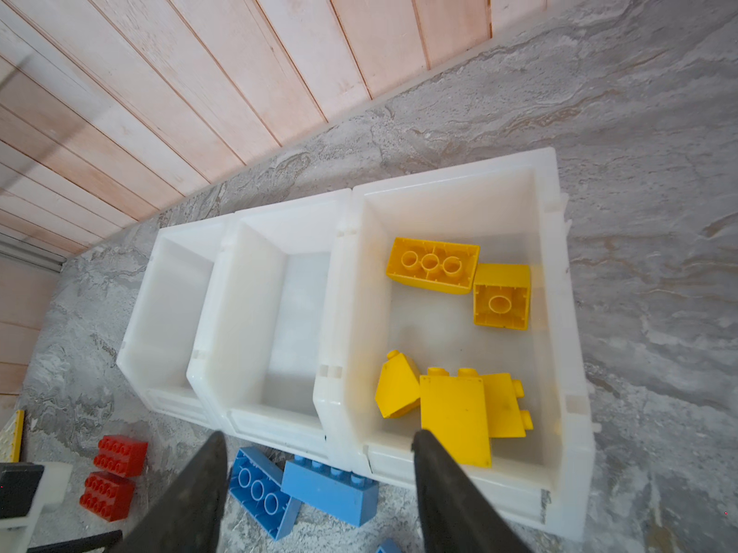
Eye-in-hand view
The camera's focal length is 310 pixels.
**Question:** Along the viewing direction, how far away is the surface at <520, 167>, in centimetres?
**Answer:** 18.8 centimetres

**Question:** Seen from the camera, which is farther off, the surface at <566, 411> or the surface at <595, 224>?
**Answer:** the surface at <595, 224>

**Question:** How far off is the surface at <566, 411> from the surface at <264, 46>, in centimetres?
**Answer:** 39.7 centimetres

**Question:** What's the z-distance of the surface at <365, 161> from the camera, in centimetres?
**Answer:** 33.8 centimetres

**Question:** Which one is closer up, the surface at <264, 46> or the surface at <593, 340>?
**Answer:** the surface at <593, 340>

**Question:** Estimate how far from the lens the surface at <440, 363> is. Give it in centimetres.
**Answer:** 24.2 centimetres

